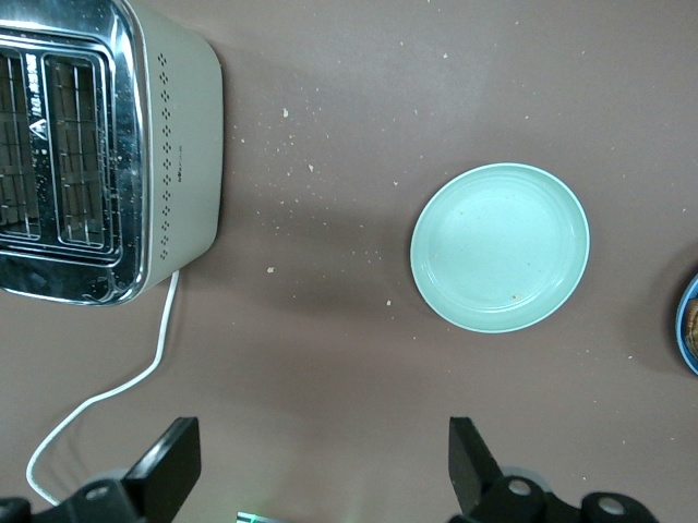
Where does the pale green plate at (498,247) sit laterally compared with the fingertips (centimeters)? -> right: 18.0 cm
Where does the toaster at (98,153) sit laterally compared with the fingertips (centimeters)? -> left: 17.9 cm
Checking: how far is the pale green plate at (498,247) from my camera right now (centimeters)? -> 49.2 cm
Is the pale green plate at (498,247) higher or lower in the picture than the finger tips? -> higher
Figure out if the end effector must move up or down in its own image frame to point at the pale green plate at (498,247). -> up
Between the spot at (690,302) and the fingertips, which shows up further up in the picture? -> the spot at (690,302)
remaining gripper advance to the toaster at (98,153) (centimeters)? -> 16.0 cm
